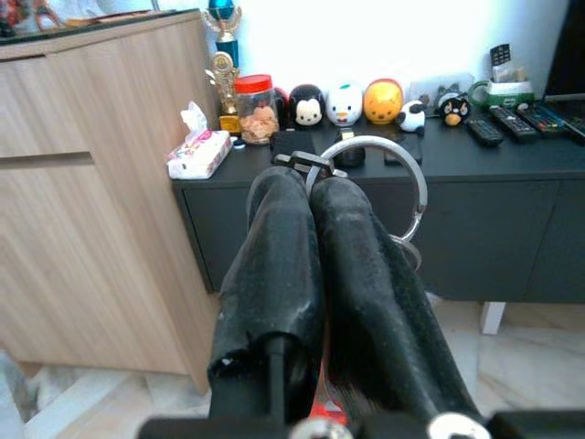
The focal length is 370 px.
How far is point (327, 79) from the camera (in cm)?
103.9
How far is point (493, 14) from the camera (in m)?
0.896
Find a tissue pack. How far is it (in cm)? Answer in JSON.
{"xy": [198, 152], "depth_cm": 80.9}
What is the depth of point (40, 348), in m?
1.011
